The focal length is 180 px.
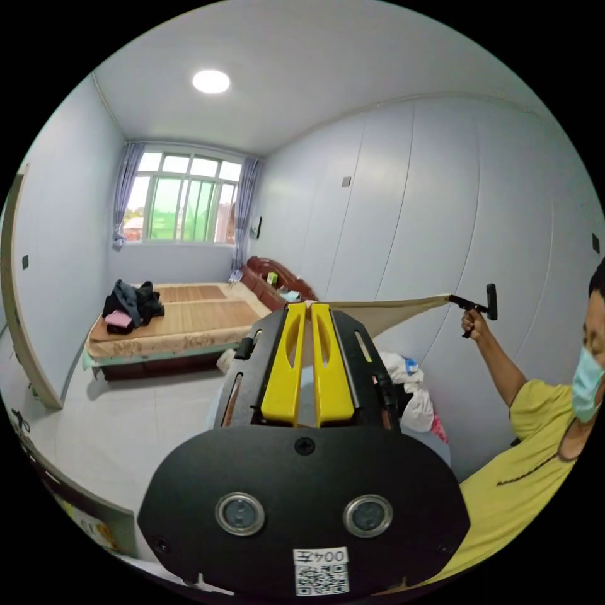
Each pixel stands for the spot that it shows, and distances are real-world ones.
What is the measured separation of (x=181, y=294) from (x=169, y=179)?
2.50 metres

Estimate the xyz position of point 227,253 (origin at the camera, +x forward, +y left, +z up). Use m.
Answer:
(3.651, 1.740, 1.252)

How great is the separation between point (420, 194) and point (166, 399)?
10.407 feet

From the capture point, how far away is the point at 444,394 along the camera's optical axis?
42.91 inches

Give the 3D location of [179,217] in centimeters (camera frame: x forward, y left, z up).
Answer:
(284.9, 259.8, 188.6)

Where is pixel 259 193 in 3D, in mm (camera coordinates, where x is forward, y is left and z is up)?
(3279, 979, 2483)

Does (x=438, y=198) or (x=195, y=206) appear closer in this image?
(x=438, y=198)

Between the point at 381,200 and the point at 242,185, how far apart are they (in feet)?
10.63

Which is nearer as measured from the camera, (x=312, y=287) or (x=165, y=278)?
(x=312, y=287)

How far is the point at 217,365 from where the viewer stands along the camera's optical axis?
2060 mm

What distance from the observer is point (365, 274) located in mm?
1645

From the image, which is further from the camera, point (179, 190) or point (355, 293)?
point (179, 190)

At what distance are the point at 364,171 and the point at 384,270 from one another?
3.590ft

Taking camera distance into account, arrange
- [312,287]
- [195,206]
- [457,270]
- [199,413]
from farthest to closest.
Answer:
[195,206], [312,287], [199,413], [457,270]

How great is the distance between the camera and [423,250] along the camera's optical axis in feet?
3.94

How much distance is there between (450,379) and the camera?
1.06 m

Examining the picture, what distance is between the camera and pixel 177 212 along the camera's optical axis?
9.104ft

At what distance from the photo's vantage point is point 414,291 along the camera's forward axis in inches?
50.96

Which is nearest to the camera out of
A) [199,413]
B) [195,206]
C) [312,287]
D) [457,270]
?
[457,270]

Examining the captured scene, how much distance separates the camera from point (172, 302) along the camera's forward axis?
2198 millimetres

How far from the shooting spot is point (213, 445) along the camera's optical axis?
4.4cm

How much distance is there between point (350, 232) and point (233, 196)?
314.7 centimetres

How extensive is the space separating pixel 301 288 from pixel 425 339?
1592 millimetres
